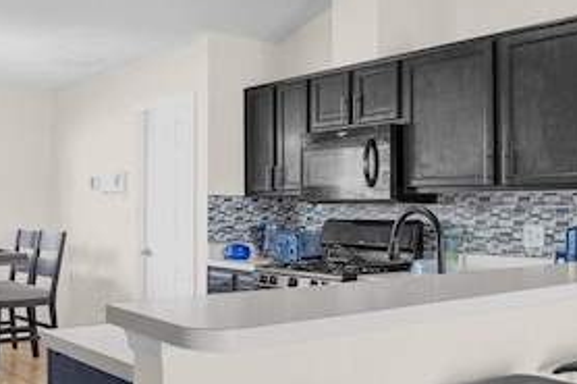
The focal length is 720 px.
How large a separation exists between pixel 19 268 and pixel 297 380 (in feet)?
17.1

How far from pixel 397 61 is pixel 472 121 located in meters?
0.63

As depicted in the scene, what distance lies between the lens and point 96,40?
5226 mm

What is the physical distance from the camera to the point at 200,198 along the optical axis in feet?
16.8

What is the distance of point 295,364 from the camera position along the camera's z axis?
5.21ft

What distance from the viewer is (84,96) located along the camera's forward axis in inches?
258

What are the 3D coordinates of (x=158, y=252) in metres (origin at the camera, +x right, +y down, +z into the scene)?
(-1.03, 0.48, 5.68)

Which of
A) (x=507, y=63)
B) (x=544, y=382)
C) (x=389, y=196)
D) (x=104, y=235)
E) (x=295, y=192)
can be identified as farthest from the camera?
(x=104, y=235)

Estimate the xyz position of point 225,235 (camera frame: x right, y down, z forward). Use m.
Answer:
(-0.45, 0.31, 5.07)

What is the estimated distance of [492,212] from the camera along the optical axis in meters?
3.84

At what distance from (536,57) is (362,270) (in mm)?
1423

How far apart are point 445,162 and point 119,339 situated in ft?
7.38

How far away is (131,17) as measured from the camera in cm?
475

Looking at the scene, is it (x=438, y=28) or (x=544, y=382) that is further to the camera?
(x=438, y=28)

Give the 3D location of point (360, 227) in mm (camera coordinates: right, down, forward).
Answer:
(449, 225, 4493)

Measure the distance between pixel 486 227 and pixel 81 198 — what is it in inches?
157

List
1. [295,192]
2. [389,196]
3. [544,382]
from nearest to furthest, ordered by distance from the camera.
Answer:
[544,382] < [389,196] < [295,192]

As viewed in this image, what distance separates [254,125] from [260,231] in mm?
768

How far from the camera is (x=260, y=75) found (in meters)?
5.31

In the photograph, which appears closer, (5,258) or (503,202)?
(503,202)

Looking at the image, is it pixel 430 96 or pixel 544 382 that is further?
pixel 430 96

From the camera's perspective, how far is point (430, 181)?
3725mm

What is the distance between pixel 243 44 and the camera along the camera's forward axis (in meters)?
5.21
